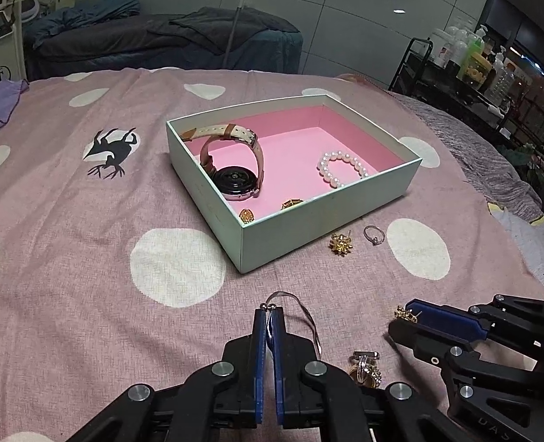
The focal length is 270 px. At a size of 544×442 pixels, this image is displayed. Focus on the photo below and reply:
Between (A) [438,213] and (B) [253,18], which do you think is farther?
(B) [253,18]

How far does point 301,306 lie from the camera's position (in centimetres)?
16.7

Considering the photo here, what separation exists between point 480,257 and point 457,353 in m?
0.17

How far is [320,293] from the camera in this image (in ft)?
0.58

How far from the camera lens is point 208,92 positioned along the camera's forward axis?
1.247 ft

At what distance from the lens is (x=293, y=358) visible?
0.08 meters

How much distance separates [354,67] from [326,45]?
0.18 m

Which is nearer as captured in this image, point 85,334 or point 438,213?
point 85,334

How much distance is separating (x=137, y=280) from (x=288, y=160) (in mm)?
190

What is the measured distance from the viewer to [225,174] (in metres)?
0.24

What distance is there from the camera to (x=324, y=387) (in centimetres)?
6.7

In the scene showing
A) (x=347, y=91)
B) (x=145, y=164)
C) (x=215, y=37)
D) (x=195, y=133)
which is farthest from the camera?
(x=215, y=37)

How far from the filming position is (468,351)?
0.336 feet

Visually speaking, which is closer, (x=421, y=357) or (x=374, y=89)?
(x=421, y=357)

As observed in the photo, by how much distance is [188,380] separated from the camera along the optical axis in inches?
2.69

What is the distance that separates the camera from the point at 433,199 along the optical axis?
0.27 metres

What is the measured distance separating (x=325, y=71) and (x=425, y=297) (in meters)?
1.41

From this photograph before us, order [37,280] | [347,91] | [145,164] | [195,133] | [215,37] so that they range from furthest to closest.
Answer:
[215,37]
[347,91]
[145,164]
[195,133]
[37,280]

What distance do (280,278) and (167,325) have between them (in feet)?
0.26

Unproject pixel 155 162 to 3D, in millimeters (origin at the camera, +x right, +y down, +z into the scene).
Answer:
(-113, -59, 244)

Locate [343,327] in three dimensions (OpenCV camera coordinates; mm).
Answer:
(46, 68, 160)

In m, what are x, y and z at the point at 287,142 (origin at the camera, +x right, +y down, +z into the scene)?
(0.018, -0.091, 0.304)

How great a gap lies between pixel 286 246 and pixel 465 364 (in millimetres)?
136
